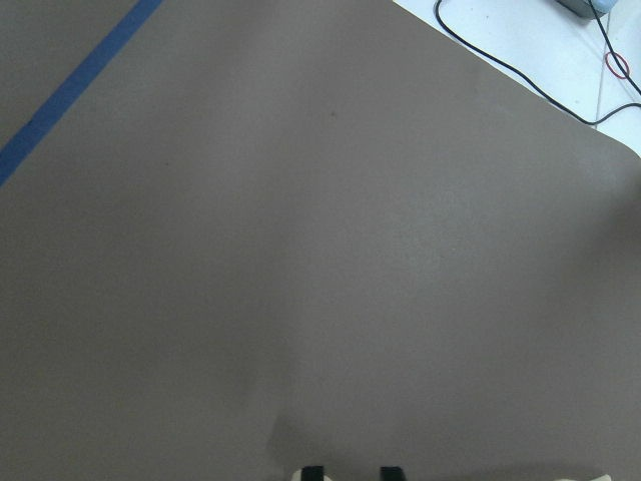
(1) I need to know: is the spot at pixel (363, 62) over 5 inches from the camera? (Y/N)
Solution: Y
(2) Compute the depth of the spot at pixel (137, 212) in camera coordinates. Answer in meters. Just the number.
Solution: 0.218
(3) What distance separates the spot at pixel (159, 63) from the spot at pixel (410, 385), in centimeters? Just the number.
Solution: 21.4
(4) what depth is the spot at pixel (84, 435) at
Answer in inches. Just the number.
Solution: 7.1
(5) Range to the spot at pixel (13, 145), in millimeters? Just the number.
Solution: 209
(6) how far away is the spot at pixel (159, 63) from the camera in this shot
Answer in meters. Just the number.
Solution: 0.249
